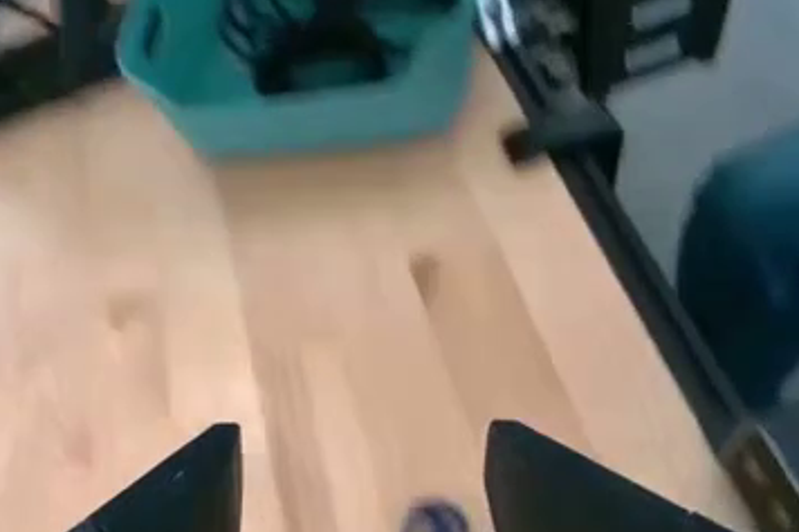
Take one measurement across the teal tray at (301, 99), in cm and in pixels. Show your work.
Actual span ≈ 20.1 cm
Edge pixels: (117, 35), (472, 35)
Span in pixels = 472 - 117 = 355 px
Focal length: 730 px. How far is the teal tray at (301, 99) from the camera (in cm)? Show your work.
Distance = focal length * actual span / span in pixels = 730 * 20.1 / 355 = 41.3 cm
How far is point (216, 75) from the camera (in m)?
0.49
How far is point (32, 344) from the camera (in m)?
0.43
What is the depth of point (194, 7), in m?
0.48
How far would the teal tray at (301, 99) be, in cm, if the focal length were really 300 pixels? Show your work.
Distance = focal length * actual span / span in pixels = 300 * 20.1 / 355 = 17.0 cm
